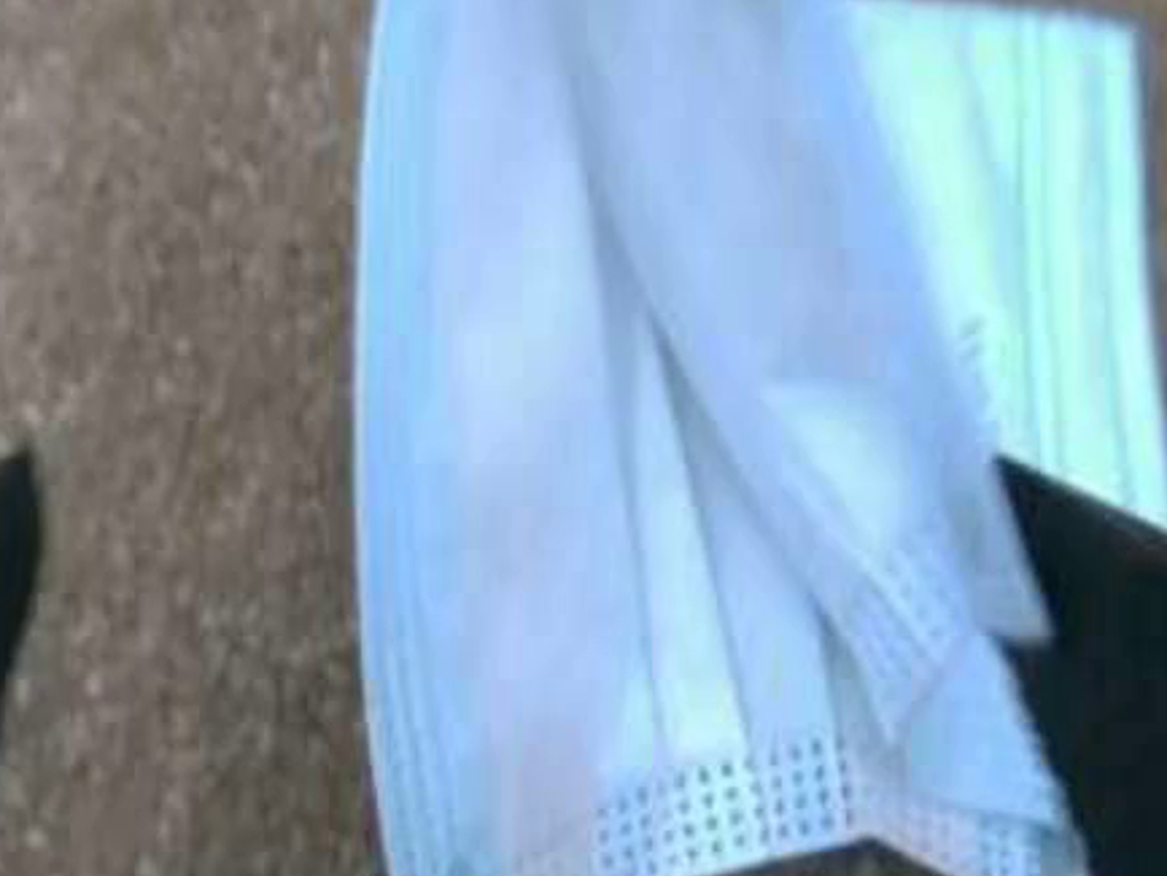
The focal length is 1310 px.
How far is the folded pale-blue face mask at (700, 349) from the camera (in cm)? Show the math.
True size ≈ 9.3 cm
Edges: (357, 374), (1147, 317)
Size in pixels = √((1147 − 357)² + (374 − 317)²) = 792 px
Depth = focal length × true size ÷ size in pixels = 1310 × 9.3 ÷ 792 = 15.4 cm
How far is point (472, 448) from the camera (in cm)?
15.0
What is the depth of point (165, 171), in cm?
16.6
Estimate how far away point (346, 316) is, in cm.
15.9
